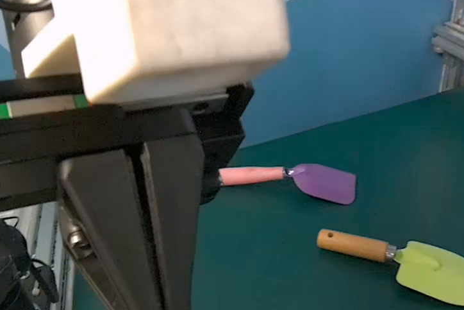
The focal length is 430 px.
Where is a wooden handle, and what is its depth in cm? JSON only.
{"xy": [363, 247], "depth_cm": 50.1}
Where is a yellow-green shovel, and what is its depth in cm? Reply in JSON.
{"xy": [436, 271], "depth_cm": 46.4}
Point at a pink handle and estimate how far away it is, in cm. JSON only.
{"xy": [243, 175], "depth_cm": 65.1}
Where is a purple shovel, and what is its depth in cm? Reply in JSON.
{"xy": [325, 183], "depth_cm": 61.0}
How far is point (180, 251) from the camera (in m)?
0.129
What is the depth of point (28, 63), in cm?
12.1
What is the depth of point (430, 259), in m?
0.474
